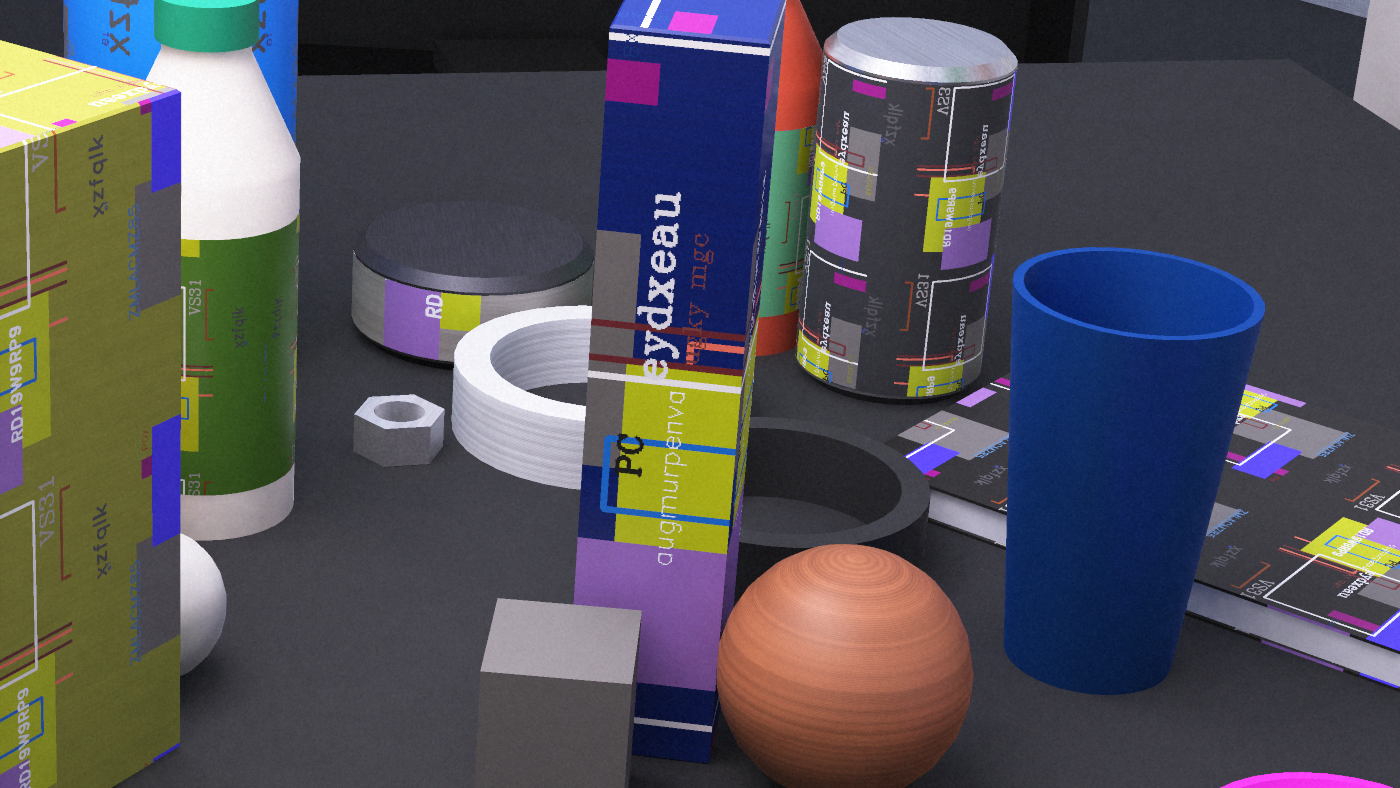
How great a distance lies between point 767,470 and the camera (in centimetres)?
92.4

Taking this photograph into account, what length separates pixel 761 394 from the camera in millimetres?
1004

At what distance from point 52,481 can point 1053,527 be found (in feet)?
0.914

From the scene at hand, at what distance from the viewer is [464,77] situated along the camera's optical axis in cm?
131.4

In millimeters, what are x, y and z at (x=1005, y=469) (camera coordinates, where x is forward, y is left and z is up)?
(930, -98, -24)

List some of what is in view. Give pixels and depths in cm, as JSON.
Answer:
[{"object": "cup", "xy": [1115, 455], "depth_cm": 78.6}, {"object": "ball", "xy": [844, 670], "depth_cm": 72.1}]

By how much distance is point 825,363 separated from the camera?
1004 mm

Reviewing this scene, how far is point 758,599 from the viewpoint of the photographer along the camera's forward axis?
2.428 feet

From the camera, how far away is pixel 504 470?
930mm

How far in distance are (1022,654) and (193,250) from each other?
0.869 feet

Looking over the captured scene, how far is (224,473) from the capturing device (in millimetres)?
863

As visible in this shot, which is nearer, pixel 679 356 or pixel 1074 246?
pixel 679 356

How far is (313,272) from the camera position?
1.079 meters

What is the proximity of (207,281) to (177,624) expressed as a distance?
0.131 metres

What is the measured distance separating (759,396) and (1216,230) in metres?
0.282

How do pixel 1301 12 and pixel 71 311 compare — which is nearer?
pixel 71 311

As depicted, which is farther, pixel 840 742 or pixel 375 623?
pixel 375 623

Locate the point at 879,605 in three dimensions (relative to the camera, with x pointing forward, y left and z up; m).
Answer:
(0.728, -0.045, -0.053)
